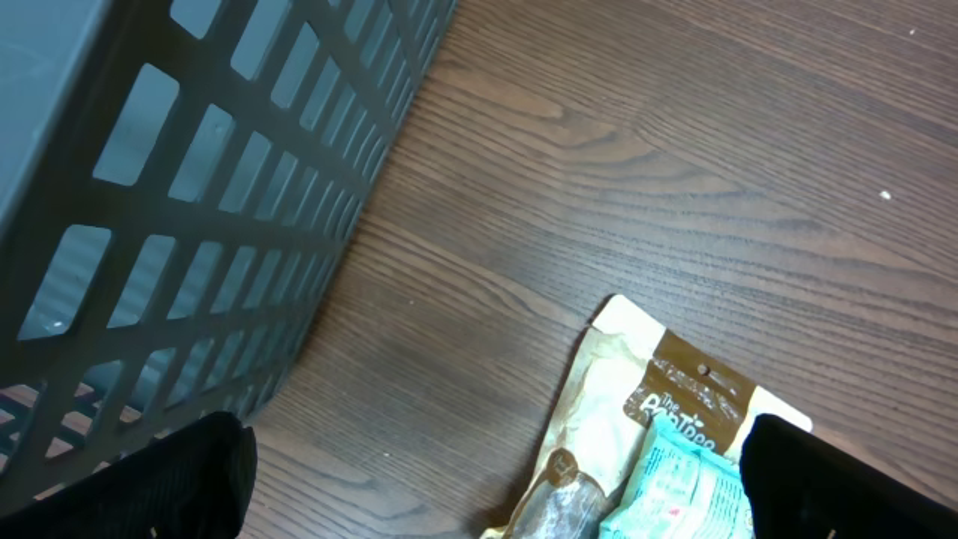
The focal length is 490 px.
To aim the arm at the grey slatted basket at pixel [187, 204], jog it 8 cm left and 3 cm up.
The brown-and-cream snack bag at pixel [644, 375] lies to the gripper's right.
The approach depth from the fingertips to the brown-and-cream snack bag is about 18 cm.
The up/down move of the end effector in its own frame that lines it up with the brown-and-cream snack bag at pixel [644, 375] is 12 cm down.
